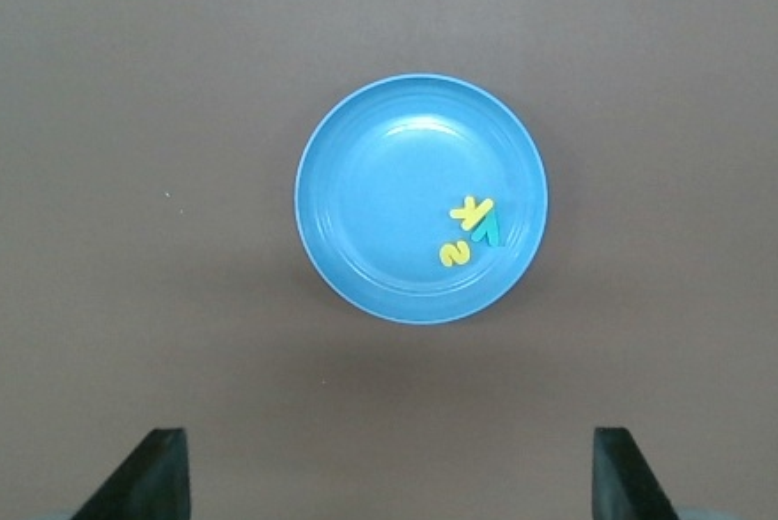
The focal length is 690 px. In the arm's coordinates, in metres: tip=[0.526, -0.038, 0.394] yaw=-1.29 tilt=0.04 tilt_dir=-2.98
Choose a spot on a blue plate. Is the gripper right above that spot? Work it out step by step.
Blue plate: at (413, 144)
Spot straight below the gripper: (426, 197)
Gap right in the image: about -0.009 m
Gap up in the image: about 0.042 m
Image right, in the arm's axes = (cos(yaw), sin(yaw)) = (cos(-1.29), sin(-1.29)) = (0.277, -0.961)
Image up, in the arm's axes = (-sin(yaw), cos(yaw)) = (0.961, 0.277)
Move = gap right * image right + gap up * image up = -0.009 * (0.277, -0.961) + 0.042 * (0.961, 0.277) = (0.038, 0.020) m
Goal = tip + move = (0.526, -0.038) + (0.038, 0.020) = (0.564, -0.018) m
Distance to move = sqrt(0.038^2 + 0.020^2) = 0.043 m
Lined up (within 0.02 m)? 0.043 >= 0.02, so no
